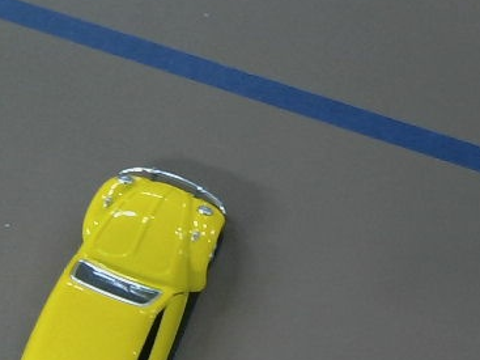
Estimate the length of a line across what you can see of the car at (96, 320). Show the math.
True size ≈ 4.7 cm
Opposite edges: (47, 300), (173, 352)
Size in the image = √((173 − 47)² + (352 − 300)²) = 136 px
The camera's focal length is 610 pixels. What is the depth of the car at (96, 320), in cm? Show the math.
Distance from the camera = focal length × true size ÷ size in the image = 610 × 4.7 ÷ 136 = 21.1 cm
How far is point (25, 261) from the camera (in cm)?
23.3
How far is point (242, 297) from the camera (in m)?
0.230
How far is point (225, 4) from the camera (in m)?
0.251
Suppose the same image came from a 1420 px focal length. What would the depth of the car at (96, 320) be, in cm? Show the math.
Distance from the camera = focal length × true size ÷ size in the image = 1420 × 4.7 ÷ 136 = 49.1 cm
